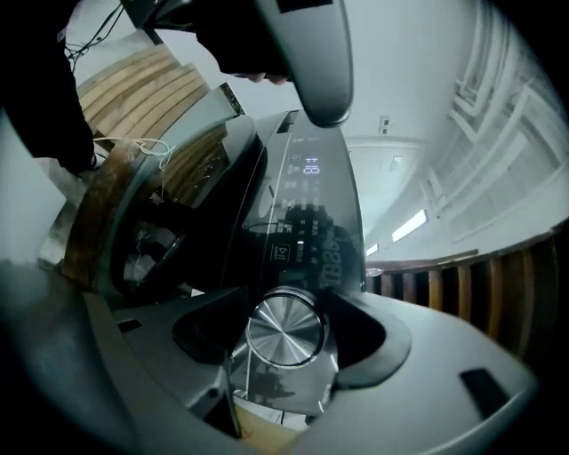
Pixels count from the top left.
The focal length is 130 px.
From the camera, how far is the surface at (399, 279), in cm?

112.6 centimeters, roughly.

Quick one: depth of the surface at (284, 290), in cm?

Close to 9.1 centimeters.

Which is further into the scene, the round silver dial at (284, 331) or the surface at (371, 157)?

It's the surface at (371, 157).

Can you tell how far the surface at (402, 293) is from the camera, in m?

The depth is 1.041 meters.

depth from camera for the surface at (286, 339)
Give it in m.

Approximately 0.075 meters.

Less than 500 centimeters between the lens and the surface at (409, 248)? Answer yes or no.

Yes.

